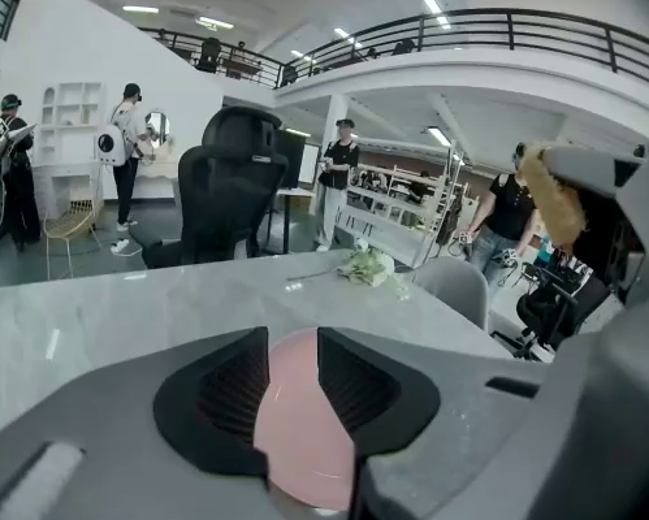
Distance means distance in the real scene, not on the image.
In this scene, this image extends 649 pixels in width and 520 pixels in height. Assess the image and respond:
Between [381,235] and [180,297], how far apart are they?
12.014ft

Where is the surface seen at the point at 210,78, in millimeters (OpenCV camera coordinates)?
(-2340, -3813, 2639)

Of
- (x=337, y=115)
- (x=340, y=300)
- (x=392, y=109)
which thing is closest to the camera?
(x=340, y=300)

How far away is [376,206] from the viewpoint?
393.5 cm

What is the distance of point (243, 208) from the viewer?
27.69 inches

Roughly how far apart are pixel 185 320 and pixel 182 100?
3.398m

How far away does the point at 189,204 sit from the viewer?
512 millimetres

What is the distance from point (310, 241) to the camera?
279.6 centimetres

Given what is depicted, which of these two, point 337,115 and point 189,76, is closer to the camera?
point 189,76

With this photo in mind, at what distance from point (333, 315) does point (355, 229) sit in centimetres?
373.1

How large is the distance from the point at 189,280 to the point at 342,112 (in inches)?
146.27

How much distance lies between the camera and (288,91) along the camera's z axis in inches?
134.92

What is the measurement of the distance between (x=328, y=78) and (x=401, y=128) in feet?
7.829

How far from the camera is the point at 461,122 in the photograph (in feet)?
9.579

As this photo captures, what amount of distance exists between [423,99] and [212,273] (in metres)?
3.796

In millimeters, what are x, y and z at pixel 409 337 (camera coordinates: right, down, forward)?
(184, 169, 409)

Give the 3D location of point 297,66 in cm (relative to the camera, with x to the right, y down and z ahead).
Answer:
(-50.9, -454.4, 329.1)

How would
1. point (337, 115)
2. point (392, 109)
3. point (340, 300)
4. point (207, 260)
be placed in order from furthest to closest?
point (392, 109)
point (337, 115)
point (207, 260)
point (340, 300)

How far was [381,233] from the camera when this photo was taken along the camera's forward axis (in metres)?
3.672

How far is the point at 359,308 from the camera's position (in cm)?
45.9

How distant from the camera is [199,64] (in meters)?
2.406

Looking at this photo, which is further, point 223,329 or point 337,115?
point 337,115

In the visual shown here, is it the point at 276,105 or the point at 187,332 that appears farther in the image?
the point at 276,105
